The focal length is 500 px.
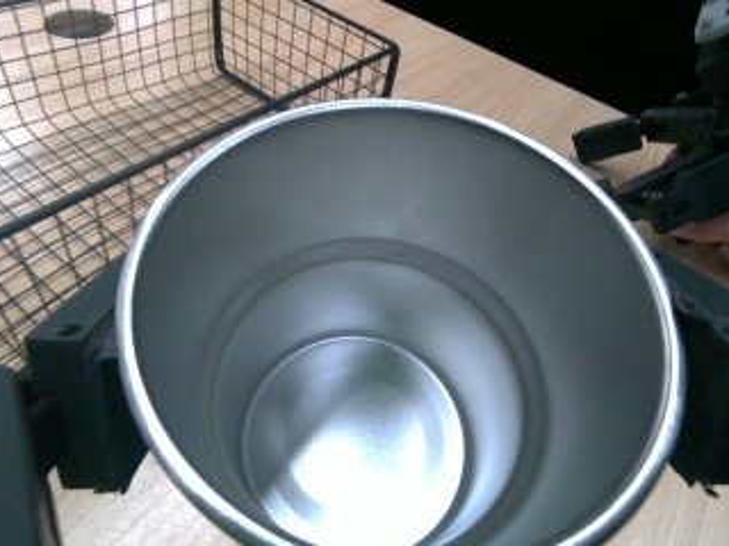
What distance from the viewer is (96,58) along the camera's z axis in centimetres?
35.0

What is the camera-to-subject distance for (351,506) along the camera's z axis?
102mm

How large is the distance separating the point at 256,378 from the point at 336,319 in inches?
0.88

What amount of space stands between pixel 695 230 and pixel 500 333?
0.729 feet

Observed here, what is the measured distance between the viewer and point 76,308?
0.237 ft

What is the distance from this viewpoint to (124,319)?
0.209ft

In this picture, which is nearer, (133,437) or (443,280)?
(133,437)

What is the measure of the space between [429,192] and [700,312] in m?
0.05

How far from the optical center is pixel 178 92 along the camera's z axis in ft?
1.10

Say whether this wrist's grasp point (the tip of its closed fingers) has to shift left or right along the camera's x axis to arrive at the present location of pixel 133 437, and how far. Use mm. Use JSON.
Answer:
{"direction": "left", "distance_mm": 45}

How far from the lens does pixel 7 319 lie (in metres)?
0.20

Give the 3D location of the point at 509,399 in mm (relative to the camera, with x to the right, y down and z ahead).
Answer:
(29, 26, 101)

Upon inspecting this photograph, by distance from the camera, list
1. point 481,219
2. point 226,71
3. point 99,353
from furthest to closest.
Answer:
1. point 226,71
2. point 481,219
3. point 99,353

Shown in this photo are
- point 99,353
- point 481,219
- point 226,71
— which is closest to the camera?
point 99,353

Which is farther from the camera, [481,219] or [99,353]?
[481,219]

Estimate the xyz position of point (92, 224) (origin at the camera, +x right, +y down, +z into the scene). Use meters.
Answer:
(-0.140, -0.025, 0.251)

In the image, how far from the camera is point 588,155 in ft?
1.14

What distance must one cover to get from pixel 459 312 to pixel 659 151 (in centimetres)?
35.5

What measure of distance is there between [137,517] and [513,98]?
383 millimetres

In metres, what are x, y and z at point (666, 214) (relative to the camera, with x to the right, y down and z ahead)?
(0.150, -0.029, 0.246)

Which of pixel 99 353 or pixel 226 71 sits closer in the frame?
pixel 99 353

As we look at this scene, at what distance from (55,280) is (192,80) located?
7.39 inches

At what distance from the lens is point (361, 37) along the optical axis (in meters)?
0.43

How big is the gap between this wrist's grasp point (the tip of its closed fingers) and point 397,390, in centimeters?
2.5

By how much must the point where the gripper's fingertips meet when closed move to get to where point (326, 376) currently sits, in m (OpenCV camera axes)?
(-0.017, 0.022, 0.004)

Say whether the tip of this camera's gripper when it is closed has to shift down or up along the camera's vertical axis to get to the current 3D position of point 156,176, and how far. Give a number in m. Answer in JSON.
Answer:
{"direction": "up", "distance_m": 0.057}

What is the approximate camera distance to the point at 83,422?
0.229 ft
